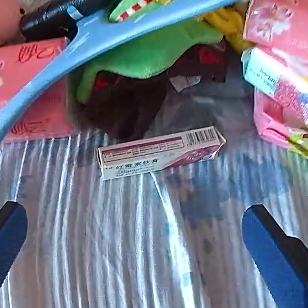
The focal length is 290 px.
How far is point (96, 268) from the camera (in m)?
0.200
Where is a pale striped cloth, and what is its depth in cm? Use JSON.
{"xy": [133, 278], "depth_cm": 19.6}
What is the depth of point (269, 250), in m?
0.085
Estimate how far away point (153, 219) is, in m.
0.221
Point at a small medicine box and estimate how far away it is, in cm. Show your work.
Location: (161, 153)
Opposite edges: (99, 164), (225, 140)
Size in the image = √((225 − 99)² + (164 − 140)²) = 128 px
Actual size ≈ 10.3 cm
Depth = focal length × actual size / size in the image = 290 × 10.3 / 128 = 23.3 cm
